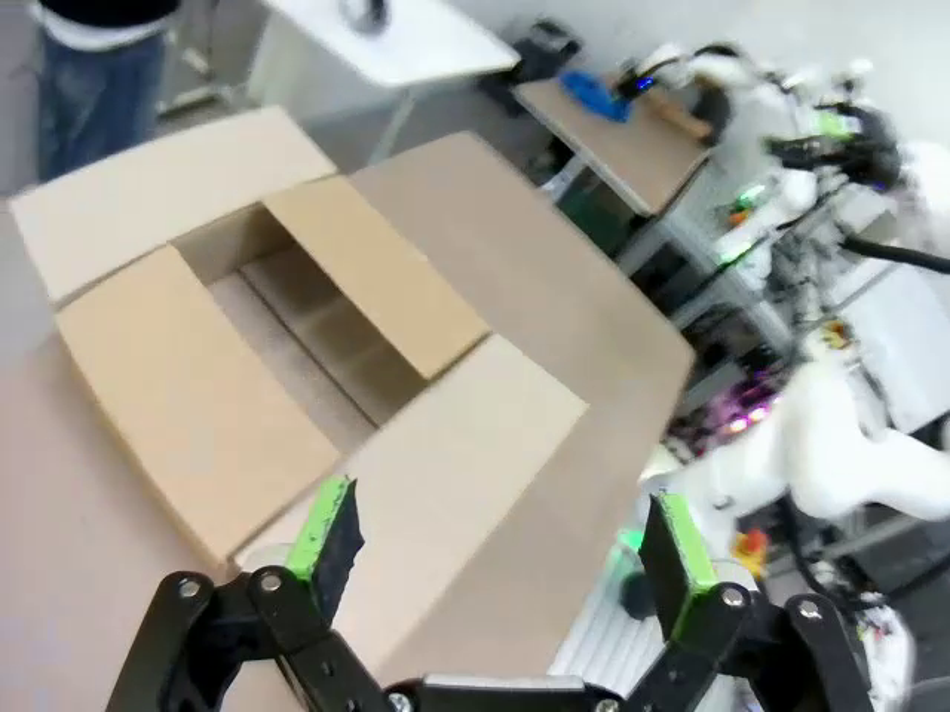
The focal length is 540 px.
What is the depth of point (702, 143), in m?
2.12
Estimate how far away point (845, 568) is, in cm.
88.6
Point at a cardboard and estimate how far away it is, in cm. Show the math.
Pixel: (447, 470)
Edge pixels: (363, 448), (484, 541)
Size in pixels = √((484 - 363)² + (541 - 448)²) = 153 px
Actual size ≈ 12.5 cm
Depth = focal length × actual size / size in pixels = 540 × 12.5 / 153 = 44.1 cm
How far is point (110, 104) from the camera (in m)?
0.84
